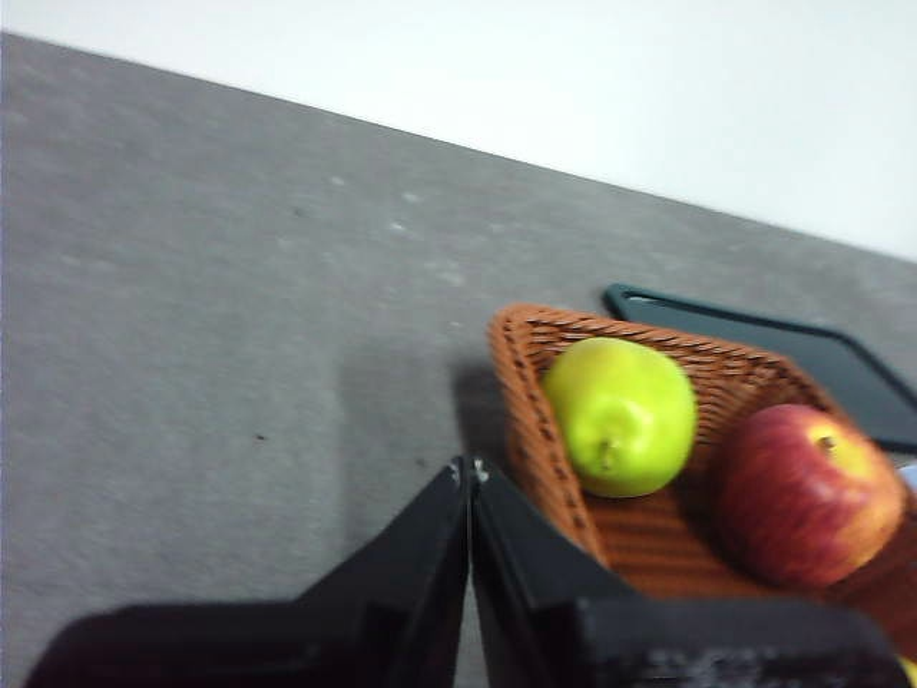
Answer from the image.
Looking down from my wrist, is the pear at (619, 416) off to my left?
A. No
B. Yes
A
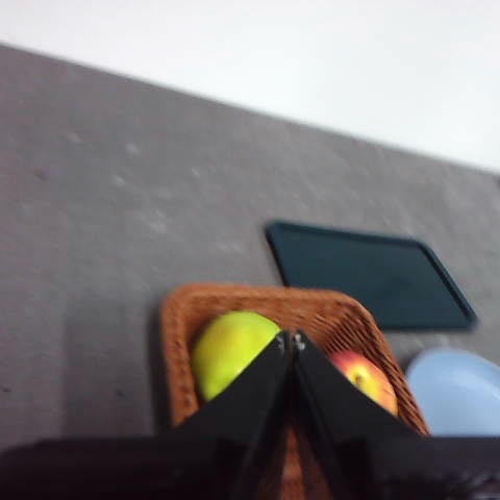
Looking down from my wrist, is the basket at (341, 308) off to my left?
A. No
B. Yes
A
